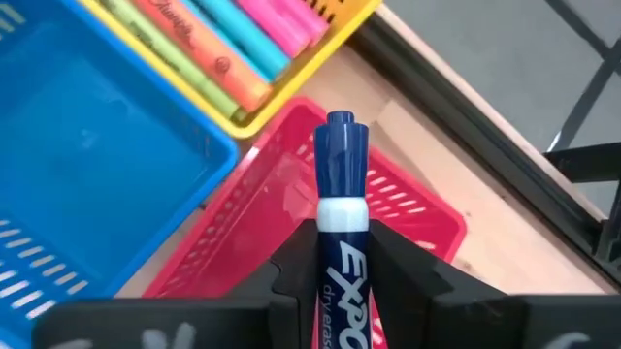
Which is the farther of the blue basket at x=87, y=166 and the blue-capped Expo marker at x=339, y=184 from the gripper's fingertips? The blue basket
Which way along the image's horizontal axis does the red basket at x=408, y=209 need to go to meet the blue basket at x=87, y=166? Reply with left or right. Left
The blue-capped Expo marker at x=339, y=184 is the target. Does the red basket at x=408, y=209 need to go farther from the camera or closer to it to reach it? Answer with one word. Closer
